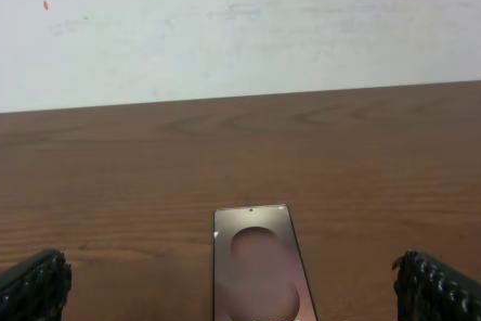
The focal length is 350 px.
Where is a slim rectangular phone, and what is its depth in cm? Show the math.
Pixel: (261, 300)
Endpoints: (213, 272), (304, 272)
Size in the image = 304 - 213 = 91 px
Real size ~ 7.5 cm
Distance from the camera = focal length * real size / size in the image = 350 * 7.5 / 91 = 28.8 cm
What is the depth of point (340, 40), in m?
0.602
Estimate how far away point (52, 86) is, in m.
0.574
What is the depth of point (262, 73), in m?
0.612
